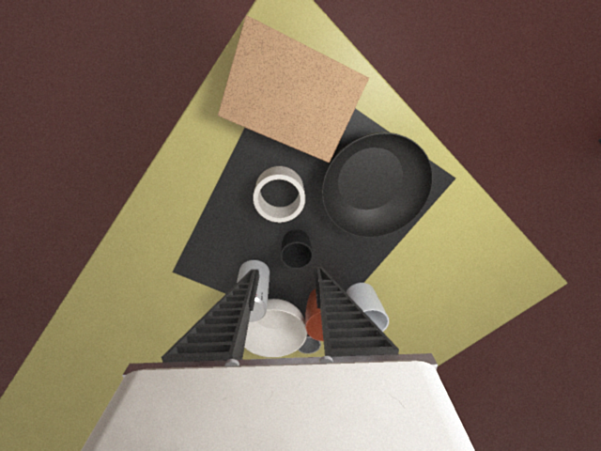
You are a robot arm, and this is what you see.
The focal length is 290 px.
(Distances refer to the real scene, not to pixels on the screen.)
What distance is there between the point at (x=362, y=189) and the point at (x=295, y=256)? ~0.197 m
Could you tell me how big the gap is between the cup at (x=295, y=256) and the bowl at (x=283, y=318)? ~0.106 m
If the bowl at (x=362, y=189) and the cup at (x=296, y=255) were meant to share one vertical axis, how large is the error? ~0.197 m
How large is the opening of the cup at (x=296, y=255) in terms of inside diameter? ~0.059 m
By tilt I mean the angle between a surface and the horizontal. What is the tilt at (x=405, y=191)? ~37 degrees
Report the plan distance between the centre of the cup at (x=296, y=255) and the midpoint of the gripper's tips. ~0.219 m
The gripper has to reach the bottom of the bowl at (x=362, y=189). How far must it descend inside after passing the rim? ~0.048 m
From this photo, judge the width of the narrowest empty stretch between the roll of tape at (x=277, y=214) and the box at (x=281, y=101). ~0.052 m
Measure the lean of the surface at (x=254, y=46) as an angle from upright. ~90 degrees
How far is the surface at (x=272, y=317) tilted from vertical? ~90 degrees
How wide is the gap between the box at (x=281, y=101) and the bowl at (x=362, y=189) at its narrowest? ~0.006 m
